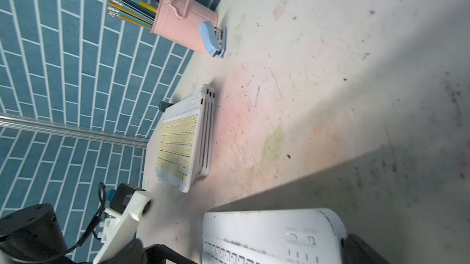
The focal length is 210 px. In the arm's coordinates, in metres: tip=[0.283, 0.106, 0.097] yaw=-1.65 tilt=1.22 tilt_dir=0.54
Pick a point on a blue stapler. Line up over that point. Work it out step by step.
Blue stapler: at (214, 36)
Spot straight below the gripper: (306, 241)
Gap right in the picture: about -0.172 m
Gap up in the picture: about 0.294 m
Picture right, in the arm's axes = (cos(yaw), sin(yaw)) = (cos(-1.65), sin(-1.65)) = (-0.079, -0.997)
Picture up, in the arm's axes = (-sin(yaw), cos(yaw)) = (0.997, -0.079)
Move = gap right * picture right + gap up * picture up = -0.172 * (-0.079, -0.997) + 0.294 * (0.997, -0.079) = (0.307, 0.148) m
Target = tip + move = (0.283, 0.106) + (0.307, 0.148) = (0.590, 0.254) m
Length of the move = sqrt(0.307^2 + 0.148^2) = 0.341 m
Lined up to begin with (within 0.02 m)? 0.341 >= 0.02, so no
